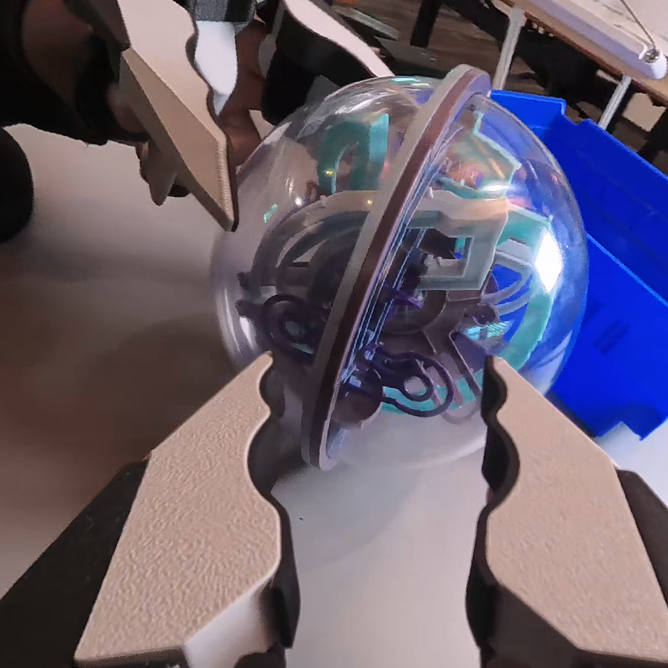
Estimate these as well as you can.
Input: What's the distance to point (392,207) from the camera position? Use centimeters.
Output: 13.6 centimeters
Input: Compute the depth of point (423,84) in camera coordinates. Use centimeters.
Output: 18.2 centimeters
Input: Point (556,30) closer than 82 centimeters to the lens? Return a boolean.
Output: true
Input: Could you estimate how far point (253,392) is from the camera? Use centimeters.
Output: 11.3 centimeters
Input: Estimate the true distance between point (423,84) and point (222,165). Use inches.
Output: 3.0 inches
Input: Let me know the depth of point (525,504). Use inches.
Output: 3.0 inches
